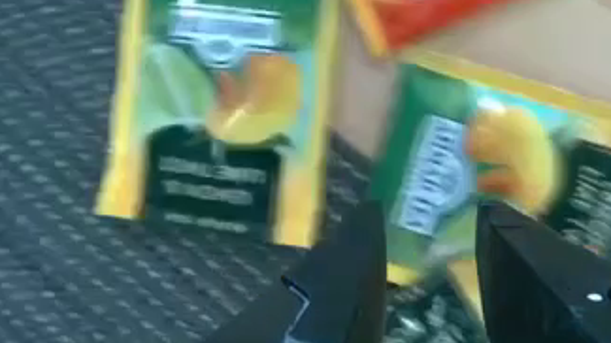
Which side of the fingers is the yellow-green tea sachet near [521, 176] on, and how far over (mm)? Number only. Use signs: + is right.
27

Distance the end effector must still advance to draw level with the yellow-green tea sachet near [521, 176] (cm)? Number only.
5.5

